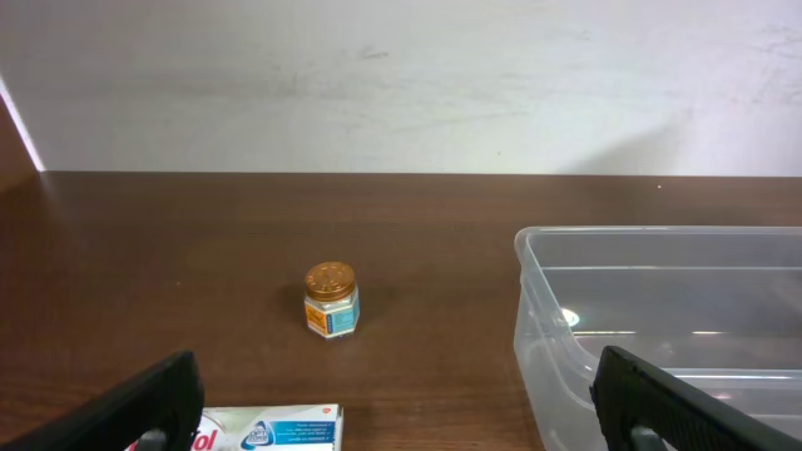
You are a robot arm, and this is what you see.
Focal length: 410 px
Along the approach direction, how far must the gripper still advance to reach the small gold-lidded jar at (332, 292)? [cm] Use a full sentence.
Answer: Only counting the approach direction, the small gold-lidded jar at (332, 292) is forward of the fingertip plane by 19.2 cm.
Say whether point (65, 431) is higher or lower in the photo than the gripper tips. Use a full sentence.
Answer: Point (65, 431) is lower in the photo.
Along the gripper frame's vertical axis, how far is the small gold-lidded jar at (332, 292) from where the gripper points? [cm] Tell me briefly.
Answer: It's 11.4 cm down.
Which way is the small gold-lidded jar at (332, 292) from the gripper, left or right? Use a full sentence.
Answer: Compared with the jaws, the small gold-lidded jar at (332, 292) is off to the left.
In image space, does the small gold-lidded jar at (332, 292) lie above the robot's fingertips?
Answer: Yes.
